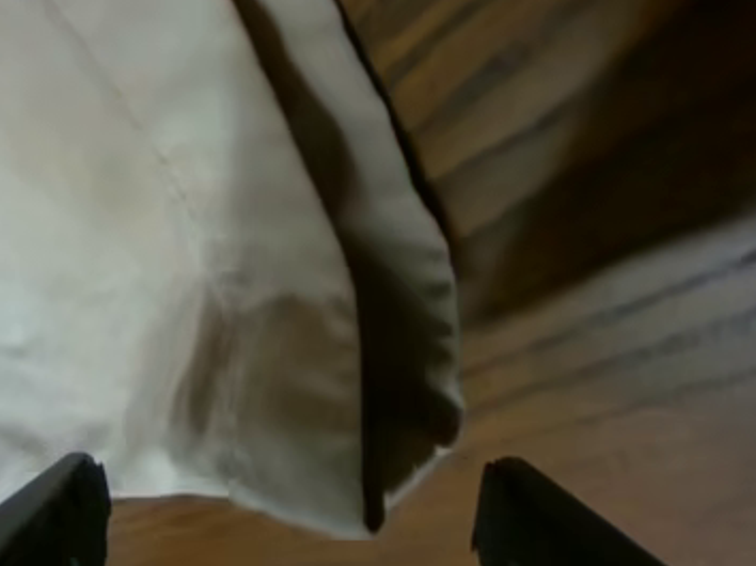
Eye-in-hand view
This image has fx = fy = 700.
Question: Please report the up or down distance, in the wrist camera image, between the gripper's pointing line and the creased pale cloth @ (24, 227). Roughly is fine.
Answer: 20mm up

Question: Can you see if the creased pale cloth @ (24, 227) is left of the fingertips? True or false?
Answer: true

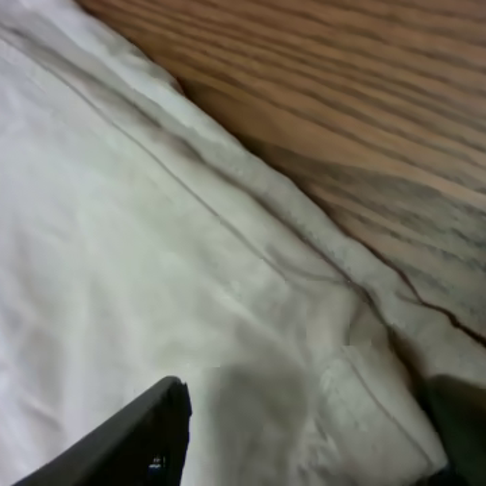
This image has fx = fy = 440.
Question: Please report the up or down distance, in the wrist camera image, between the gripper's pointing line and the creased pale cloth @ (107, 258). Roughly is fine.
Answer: 5mm up

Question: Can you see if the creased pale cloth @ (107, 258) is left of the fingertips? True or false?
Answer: true

